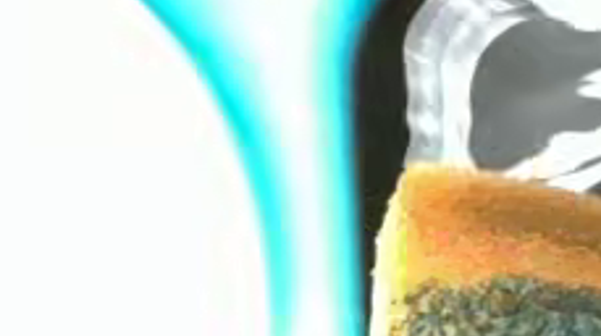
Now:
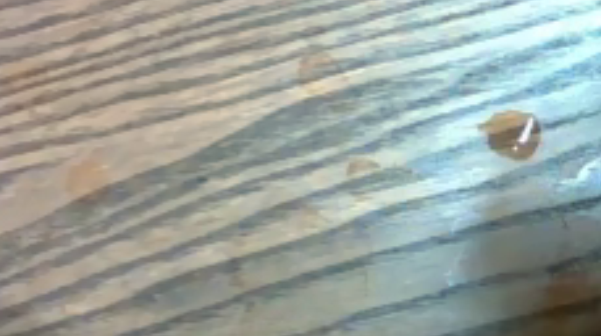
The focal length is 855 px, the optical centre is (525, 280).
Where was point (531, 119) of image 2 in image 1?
out of view
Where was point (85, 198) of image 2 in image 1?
out of view
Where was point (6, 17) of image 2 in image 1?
out of view
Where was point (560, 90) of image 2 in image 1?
out of view
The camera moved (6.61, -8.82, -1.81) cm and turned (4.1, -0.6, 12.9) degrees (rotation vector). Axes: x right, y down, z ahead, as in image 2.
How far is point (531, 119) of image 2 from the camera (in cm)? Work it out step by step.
In image 1: out of view, so can't triangulate
Estimated depth ≈ 17.5 cm
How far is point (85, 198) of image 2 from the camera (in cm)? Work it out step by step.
In image 1: out of view, so can't triangulate
Estimated depth ≈ 20.1 cm
